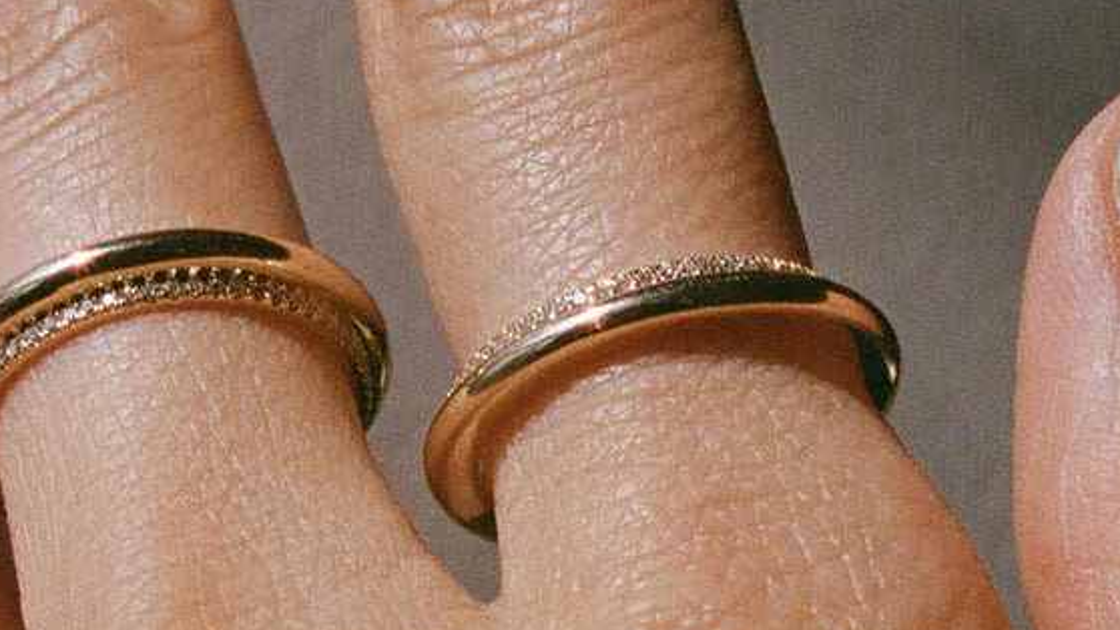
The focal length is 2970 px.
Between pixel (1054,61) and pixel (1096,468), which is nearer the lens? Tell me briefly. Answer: Pixel (1096,468), it seems.
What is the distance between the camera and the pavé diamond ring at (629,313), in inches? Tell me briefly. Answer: About 5.2 in.
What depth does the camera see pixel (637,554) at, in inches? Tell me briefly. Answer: Somewhere near 5.2 in.
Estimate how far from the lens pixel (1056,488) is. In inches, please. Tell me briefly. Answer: Depth: 5.2 in.
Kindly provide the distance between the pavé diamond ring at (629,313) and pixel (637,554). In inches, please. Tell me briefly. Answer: About 0.4 in.
